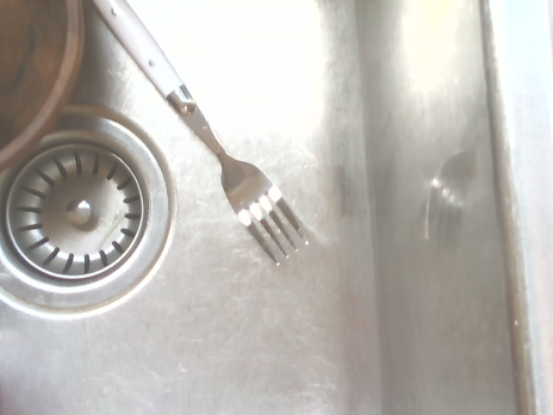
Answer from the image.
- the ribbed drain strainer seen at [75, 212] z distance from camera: 16.4 inches.
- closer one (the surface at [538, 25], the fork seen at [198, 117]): The surface at [538, 25].
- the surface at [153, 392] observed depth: 15.8 inches.
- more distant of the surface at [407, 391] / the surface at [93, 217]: The surface at [93, 217].
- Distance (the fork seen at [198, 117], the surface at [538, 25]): 8.8 inches.
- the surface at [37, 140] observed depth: 14.0 inches.
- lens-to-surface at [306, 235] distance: 16.0 inches.
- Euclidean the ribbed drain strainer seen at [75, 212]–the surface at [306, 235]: 5.3 inches.
